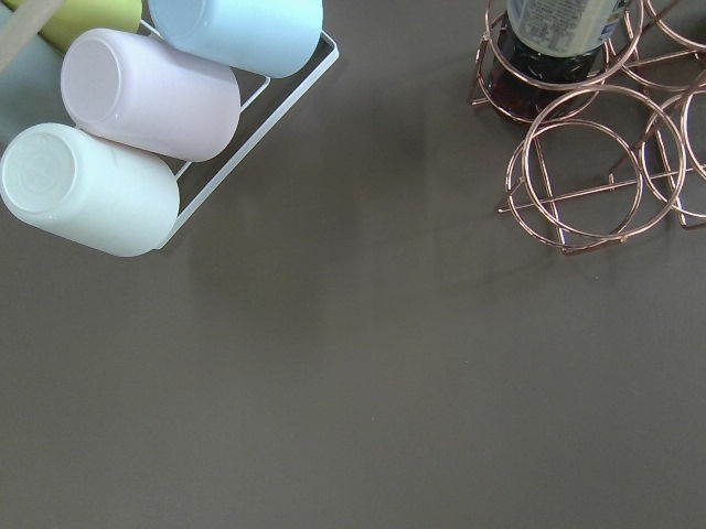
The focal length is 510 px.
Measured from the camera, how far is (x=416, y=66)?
420 millimetres

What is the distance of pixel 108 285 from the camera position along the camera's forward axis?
445mm

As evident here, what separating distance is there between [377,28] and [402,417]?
31.9 cm

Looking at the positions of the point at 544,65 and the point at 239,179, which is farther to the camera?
the point at 239,179

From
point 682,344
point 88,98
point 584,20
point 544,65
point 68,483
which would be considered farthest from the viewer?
point 68,483

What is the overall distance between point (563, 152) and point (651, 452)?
0.238m

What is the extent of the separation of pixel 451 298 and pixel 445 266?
0.026 m

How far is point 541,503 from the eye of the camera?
392 mm

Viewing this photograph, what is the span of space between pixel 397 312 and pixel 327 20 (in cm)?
25.2

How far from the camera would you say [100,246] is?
324 millimetres

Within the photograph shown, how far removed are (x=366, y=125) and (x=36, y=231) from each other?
1.008 ft

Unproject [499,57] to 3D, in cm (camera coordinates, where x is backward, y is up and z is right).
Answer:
(-29.5, 12.1, 8.4)

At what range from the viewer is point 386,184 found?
41.9cm

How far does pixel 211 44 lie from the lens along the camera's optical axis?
293 millimetres

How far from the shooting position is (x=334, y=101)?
0.427 m

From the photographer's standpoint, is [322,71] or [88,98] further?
[322,71]

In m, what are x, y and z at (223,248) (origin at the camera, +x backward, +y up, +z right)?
(-0.434, 0.016, -0.110)

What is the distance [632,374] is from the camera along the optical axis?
388mm

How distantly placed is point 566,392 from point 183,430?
0.311m

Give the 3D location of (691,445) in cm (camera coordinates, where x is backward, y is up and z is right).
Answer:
(-38.0, -13.3, 25.2)

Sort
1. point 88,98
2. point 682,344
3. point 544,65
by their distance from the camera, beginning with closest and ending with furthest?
point 88,98 → point 544,65 → point 682,344

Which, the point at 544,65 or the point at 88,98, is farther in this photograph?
the point at 544,65

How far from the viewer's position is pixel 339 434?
0.414 metres
